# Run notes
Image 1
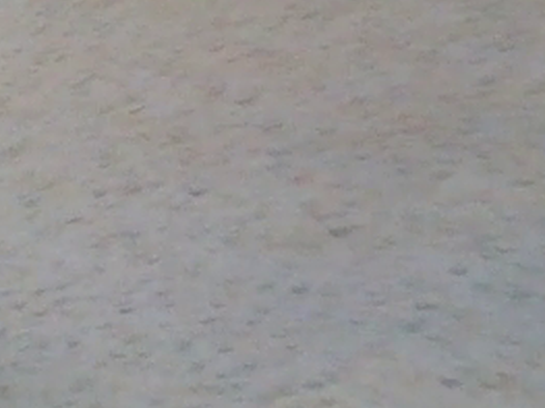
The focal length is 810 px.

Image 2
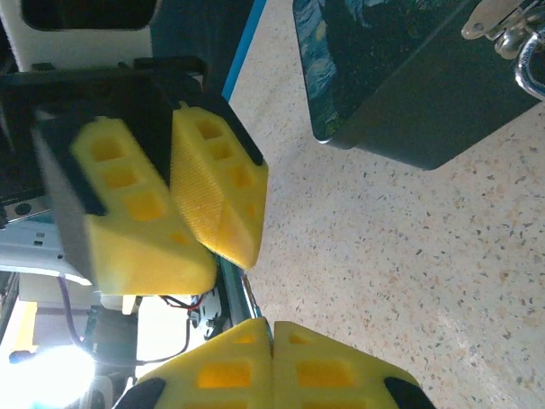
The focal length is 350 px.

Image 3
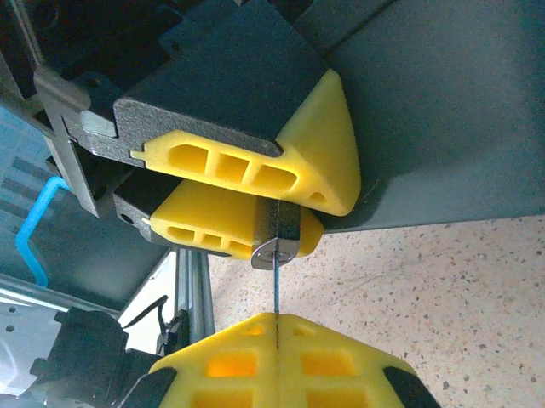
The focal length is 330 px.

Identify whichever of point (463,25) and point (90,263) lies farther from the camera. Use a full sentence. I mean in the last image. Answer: Between point (463,25) and point (90,263), the one lying at greater depth is point (90,263).
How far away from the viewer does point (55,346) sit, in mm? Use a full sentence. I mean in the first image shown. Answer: Along the camera's viewing axis, point (55,346) is 285 millimetres out.
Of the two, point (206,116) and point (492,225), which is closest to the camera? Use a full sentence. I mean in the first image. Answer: Between point (206,116) and point (492,225), the one more in the foreground is point (492,225).
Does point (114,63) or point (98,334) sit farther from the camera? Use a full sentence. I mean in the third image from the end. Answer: Between point (114,63) and point (98,334), the one lying at greater depth is point (114,63).
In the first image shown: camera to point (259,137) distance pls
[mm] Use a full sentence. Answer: Point (259,137) lies at roughly 319 millimetres from the camera.
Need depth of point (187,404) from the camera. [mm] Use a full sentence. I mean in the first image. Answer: From the lens, point (187,404) is about 267 millimetres away.
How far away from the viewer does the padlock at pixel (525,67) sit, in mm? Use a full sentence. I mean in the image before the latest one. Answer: The distance from the camera to the padlock at pixel (525,67) is 123 millimetres.
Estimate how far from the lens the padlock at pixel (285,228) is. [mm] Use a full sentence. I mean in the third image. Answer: Seen from the camera, the padlock at pixel (285,228) lies at a depth of 98 millimetres.
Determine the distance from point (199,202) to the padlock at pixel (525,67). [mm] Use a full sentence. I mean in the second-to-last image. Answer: distance from point (199,202) to the padlock at pixel (525,67) is roughly 125 millimetres
